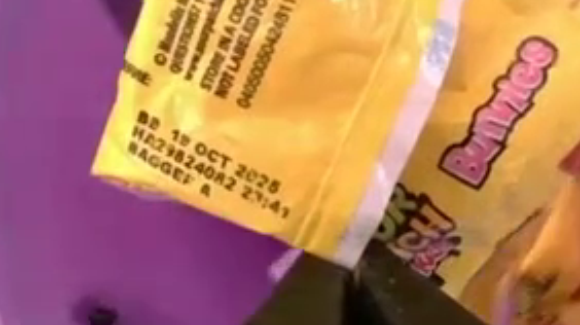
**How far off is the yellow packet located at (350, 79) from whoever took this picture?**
9.8 centimetres

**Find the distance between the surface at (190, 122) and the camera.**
10.1 centimetres

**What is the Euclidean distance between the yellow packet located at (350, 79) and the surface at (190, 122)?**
2.5 centimetres

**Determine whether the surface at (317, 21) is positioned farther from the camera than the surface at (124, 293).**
No

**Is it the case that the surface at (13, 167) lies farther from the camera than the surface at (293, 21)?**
Yes

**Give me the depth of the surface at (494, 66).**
9.9 centimetres

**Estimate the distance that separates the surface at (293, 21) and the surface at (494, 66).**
3.1 centimetres

